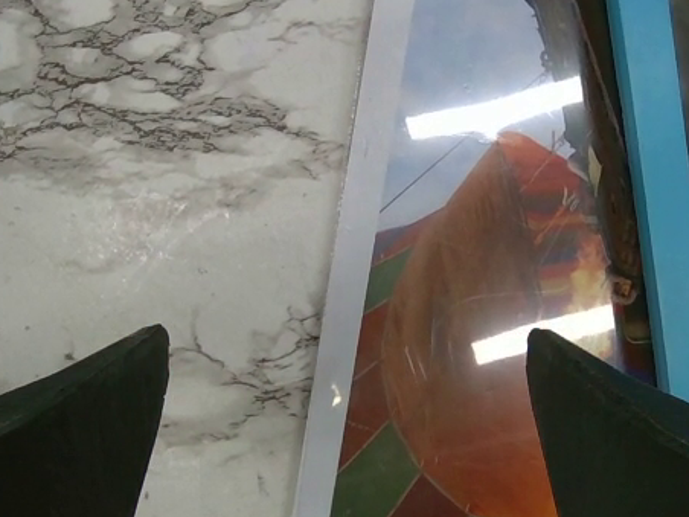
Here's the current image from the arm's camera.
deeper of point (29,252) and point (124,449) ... point (29,252)
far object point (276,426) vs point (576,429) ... point (276,426)
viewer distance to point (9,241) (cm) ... 25.0
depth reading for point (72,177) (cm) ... 25.0
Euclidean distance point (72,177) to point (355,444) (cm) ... 16.3
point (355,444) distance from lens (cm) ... 25.7
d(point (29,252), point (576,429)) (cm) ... 22.6
